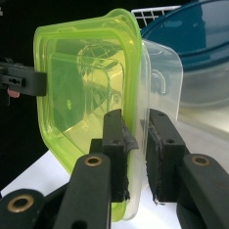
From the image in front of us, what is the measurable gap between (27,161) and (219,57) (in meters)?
1.390

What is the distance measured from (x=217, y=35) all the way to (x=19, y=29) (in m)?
1.129

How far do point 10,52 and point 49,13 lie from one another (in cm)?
30.5

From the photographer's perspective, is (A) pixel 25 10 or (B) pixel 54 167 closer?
(B) pixel 54 167

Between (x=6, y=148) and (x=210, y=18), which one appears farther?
(x=6, y=148)

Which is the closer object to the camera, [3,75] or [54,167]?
[3,75]

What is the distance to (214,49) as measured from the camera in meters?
0.186

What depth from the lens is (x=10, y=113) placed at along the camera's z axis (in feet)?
3.934

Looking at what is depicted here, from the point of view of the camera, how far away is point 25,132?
4.221 feet

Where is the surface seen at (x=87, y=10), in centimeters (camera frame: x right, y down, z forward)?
(-16.7, -64.7, 131.8)

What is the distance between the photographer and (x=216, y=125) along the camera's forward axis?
208mm

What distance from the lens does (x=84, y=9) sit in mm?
1304

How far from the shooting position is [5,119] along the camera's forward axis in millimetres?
1192

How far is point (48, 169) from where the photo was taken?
0.556m

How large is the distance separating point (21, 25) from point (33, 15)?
0.285 ft

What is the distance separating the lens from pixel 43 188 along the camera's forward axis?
1.698ft

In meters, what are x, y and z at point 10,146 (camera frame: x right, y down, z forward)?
(-0.616, 0.188, 1.257)
